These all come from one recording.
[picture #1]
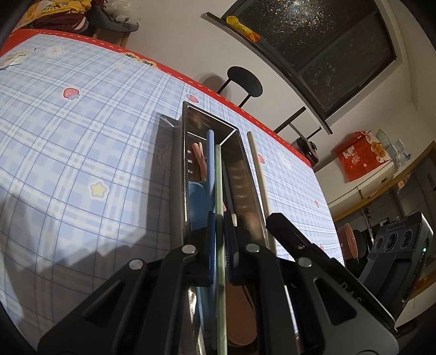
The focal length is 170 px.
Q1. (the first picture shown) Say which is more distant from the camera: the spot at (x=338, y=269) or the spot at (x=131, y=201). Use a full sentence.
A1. Of the pair the spot at (x=338, y=269) and the spot at (x=131, y=201), the one farther out is the spot at (x=131, y=201).

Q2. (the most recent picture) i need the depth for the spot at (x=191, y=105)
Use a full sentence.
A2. Relative to the camera, the spot at (x=191, y=105) sits at a depth of 20.7 centimeters.

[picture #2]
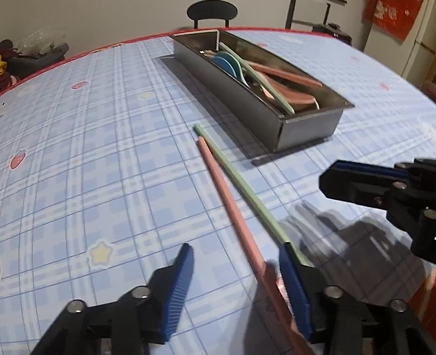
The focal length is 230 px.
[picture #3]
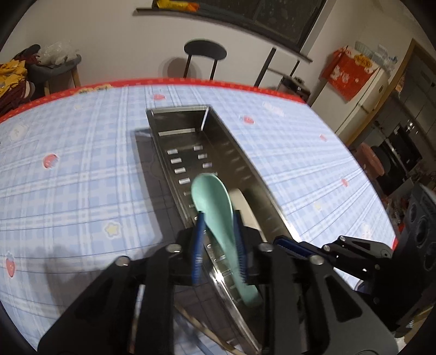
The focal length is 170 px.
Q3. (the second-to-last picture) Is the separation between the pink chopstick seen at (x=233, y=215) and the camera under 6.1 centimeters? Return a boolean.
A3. false

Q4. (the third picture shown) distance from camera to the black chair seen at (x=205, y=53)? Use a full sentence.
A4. The photo places the black chair seen at (x=205, y=53) at a depth of 77.2 centimeters.

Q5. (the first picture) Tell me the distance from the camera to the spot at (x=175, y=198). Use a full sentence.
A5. Measured from the camera, the spot at (x=175, y=198) is 14.9 centimeters away.

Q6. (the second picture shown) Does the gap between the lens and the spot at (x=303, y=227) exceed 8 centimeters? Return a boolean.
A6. true

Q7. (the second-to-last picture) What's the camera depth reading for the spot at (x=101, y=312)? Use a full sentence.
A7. Relative to the camera, the spot at (x=101, y=312) sits at a depth of 6.5 centimeters.

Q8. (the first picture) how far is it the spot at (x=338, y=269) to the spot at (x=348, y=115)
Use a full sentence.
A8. The vector from the spot at (x=338, y=269) to the spot at (x=348, y=115) has a length of 188.4 centimeters.

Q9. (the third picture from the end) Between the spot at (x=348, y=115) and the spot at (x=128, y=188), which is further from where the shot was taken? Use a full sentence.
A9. Of the spot at (x=128, y=188) and the spot at (x=348, y=115), the more distant from the viewpoint is the spot at (x=348, y=115).

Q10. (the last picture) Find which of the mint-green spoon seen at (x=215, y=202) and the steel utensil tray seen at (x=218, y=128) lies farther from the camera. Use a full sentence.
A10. For the mint-green spoon seen at (x=215, y=202) versus the steel utensil tray seen at (x=218, y=128), the deeper object is the steel utensil tray.

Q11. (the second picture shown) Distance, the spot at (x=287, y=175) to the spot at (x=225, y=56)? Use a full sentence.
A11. The real-world distance between the spot at (x=287, y=175) and the spot at (x=225, y=56) is approximately 18.3 centimeters.

